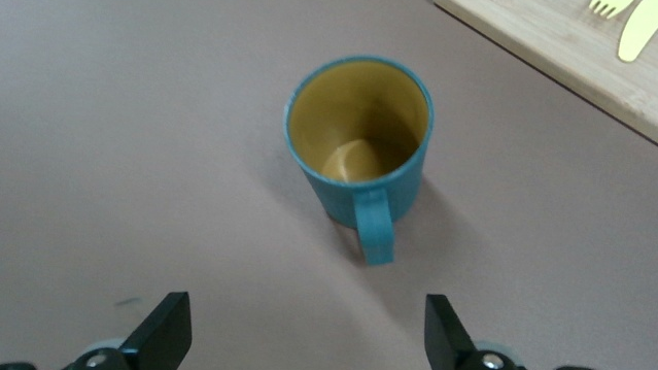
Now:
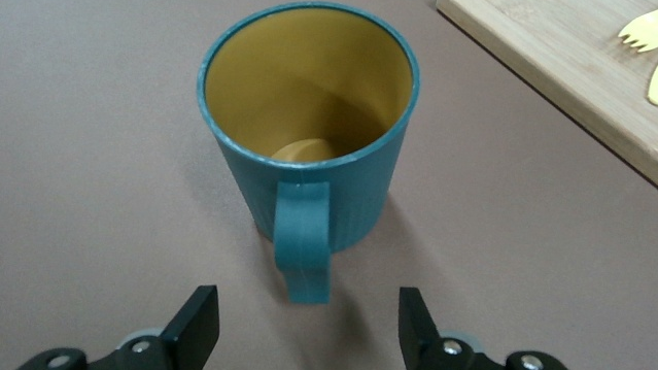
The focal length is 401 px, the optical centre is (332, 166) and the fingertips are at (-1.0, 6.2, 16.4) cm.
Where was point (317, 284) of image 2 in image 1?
[387, 252]
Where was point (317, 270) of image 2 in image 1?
[387, 245]
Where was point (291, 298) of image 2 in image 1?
[368, 261]
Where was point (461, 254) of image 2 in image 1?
[485, 210]
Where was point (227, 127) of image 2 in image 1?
[305, 156]
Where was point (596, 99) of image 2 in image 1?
[576, 65]
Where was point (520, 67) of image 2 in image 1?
[510, 46]
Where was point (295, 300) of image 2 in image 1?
[370, 262]
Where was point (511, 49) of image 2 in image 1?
[501, 33]
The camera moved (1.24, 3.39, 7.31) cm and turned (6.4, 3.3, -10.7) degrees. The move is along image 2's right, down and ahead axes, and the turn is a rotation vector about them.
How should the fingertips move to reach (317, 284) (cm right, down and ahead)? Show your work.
Same point in image 1: (387, 252)
Lens distortion: small
Without the rotation = (387, 252) rotated by (-6.4, -3.3, 10.7) degrees = (344, 306)
Parallax in x = 344 - 317 = 27 px
Pixels from centre = 344 - 332 = 12 px
Depth = (focal length * move right - pixels from centre * move ahead) / parallax = (401 * 1.24 - 12 * 7.31) / 27 = (497.24 - 87.72) / 27 = 409.52 / 27 = 15.2 cm
Right of the camera = (x - centre x) * depth / focal length = (317 - 332) * 15.2 / 401 = -0.6 cm
Down from the camera = (y - centre y) * depth / focal length = (284 - 166) * 15.2 / 401 = 4.5 cm
From the fingertips = (right, down, depth) - fingertips = (-0.6, 4.5, 15.2) - (-1.0, 6.2, 16.4) = (0.4, -1.7, -1.2) cm
Between the fingers? no
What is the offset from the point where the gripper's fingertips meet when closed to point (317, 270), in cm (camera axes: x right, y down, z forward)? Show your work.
Same point in image 1: (387, 245)
Lens distortion: small
Without the rotation = (387, 245) rotated by (-6.4, -3.3, 10.7) degrees = (345, 299)
Parallax in y = 299 - 270 = 29 px
Pixels from centre = 299 - 166 = 133 px
Depth = (focal length * move down - pixels from centre * move ahead) / parallax = (401 * 3.39 - 133 * 7.31) / 29 = (1359.39 - 972.23) / 29 = 387.16 / 29 = 13.4 cm
Right of the camera = (x - centre x) * depth / focal length = (317 - 332) * 13.4 / 401 = -0.5 cm
Down from the camera = (y - centre y) * depth / focal length = (270 - 166) * 13.4 / 401 = 3.5 cm
From the fingertips = (right, down, depth) - fingertips = (-0.5, 3.5, 13.4) - (-1.0, 6.2, 16.4) = (0.5, -2.7, -3.0) cm
Between the fingers? no
